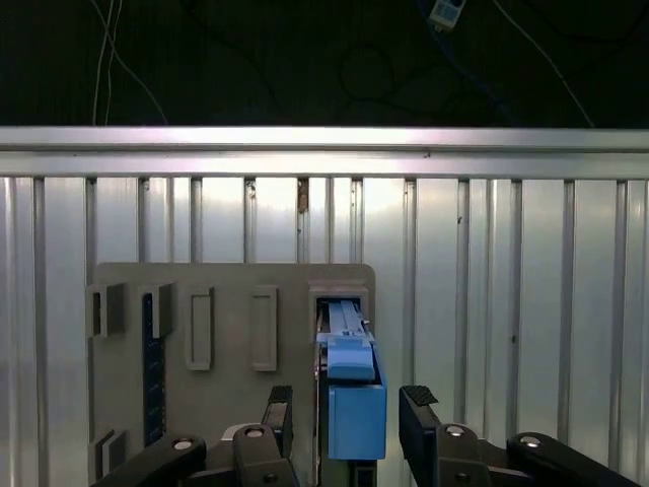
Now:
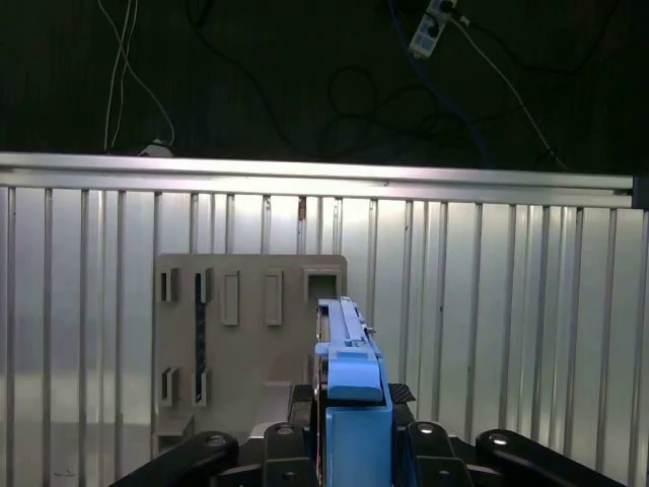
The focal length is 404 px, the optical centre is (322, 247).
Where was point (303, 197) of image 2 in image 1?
[304, 178]
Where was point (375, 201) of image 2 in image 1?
[412, 181]
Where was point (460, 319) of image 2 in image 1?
[545, 355]
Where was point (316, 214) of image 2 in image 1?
[325, 204]
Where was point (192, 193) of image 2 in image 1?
[140, 177]
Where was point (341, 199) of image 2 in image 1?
[360, 180]
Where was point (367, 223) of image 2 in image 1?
[401, 216]
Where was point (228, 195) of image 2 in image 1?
[193, 179]
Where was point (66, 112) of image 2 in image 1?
[49, 107]
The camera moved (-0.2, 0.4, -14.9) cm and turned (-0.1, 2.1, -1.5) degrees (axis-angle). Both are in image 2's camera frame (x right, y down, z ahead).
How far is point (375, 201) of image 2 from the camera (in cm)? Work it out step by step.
In image 1: (412, 181)
Lens distortion: small
Without the rotation = (412, 181) rotated by (0.1, -2.1, 1.5) degrees = (398, 183)
Disparity in x = 398 - 375 = 23 px
Pixels from centre = 398 - 322 = 76 px
Depth = (focal length * move right - pixels from centre * move ahead) / disparity = (404 * (-0.2) - 76 * (-14.9)) / 23 = (-80.8 - (-1132.4)) / 23 = 1051.6 / 23 = 45.7 cm
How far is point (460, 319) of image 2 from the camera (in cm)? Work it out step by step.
In image 1: (545, 355)
Lens distortion: small
Without the rotation = (545, 355) rotated by (0.1, -2.1, 1.5) degrees = (523, 358)
Disparity in x = 523 - 460 = 63 px
Pixels from centre = 523 - 322 = 201 px
Depth = (focal length * move right - pixels from centre * move ahead) / disparity = (404 * (-0.2) - 201 * (-14.9)) / 63 = (-80.8 - (-2994.9)) / 63 = 2914.1 / 63 = 46.3 cm
